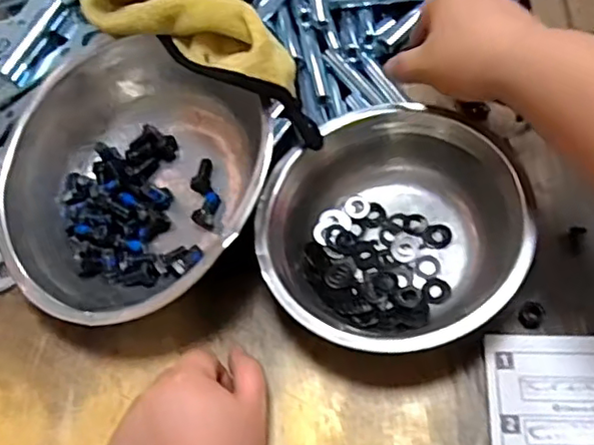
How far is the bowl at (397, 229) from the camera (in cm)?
43.4
